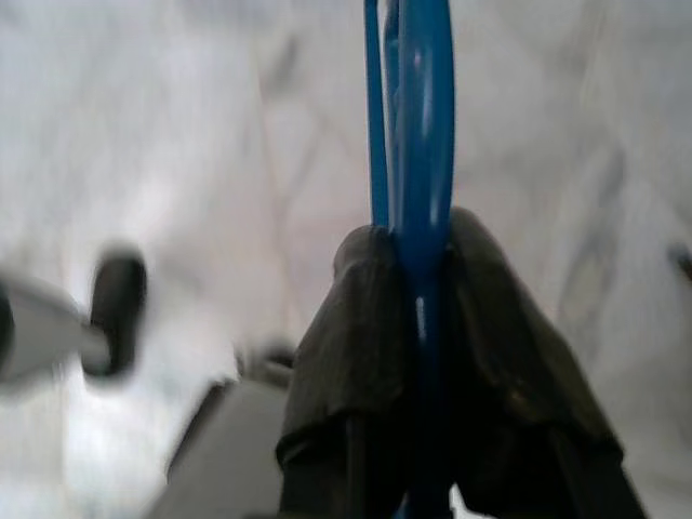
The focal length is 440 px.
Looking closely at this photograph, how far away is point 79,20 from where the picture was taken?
625 millimetres

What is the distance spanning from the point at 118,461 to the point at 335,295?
2.260 ft

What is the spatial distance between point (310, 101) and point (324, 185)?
12.8cm

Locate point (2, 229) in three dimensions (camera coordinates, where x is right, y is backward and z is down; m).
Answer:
(-0.478, -0.608, -0.033)

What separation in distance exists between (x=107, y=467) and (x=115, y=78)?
1.808 ft

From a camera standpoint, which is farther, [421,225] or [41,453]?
[41,453]

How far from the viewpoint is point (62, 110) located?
2.033 feet

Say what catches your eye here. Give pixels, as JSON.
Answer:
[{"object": "blue plastic hanger", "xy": [415, 131]}]

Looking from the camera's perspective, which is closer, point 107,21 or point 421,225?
point 421,225

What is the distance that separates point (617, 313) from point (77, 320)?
28.38 inches

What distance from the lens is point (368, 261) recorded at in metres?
0.071

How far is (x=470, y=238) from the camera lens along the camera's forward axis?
7.4 cm

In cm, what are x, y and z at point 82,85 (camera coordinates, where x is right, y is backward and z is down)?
(-37.6, -62.3, -23.9)

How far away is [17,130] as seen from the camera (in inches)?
24.11

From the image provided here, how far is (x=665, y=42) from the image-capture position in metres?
0.775

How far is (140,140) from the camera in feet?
2.061

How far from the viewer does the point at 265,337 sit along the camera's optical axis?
0.634 metres
